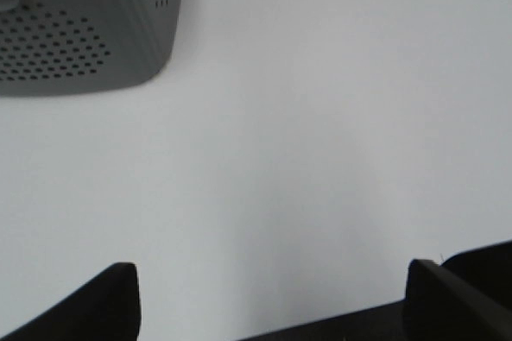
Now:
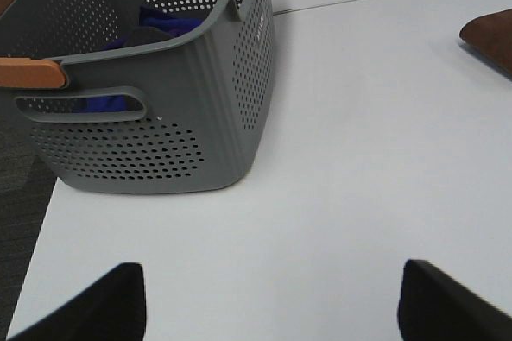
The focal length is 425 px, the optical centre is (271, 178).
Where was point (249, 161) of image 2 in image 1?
[166, 47]
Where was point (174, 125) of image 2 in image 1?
[63, 13]
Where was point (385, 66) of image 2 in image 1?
out of view
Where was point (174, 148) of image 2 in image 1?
[69, 42]
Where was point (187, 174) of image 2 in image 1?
[92, 71]
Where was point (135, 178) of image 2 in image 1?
[27, 78]
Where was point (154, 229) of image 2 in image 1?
[65, 137]
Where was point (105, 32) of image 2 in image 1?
out of view
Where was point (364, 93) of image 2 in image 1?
out of view
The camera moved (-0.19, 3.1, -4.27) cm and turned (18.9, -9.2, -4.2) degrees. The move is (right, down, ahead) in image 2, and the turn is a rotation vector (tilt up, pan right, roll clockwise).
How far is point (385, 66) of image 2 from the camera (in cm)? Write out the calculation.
Same point in image 1: out of view, so can't triangulate
Depth by eye ≈ 56.9 cm
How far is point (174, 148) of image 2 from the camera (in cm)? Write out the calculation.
Same point in image 1: (69, 42)
Lens distortion: small
Without the rotation = (69, 42) rotated by (-18.9, 9.2, 4.2) degrees = (160, 180)
Shift in y = 180 − 148 = 32 px
Pixels from centre = 180 − 178 = 2 px
Depth = (focal length × move down − pixels from centre × move ahead) / shift = (425 × 3.1 − 2 × (-4.27)) / 32 = (1317.5 − (-8.54)) / 32 = 1326.04 / 32 = 41.4 cm
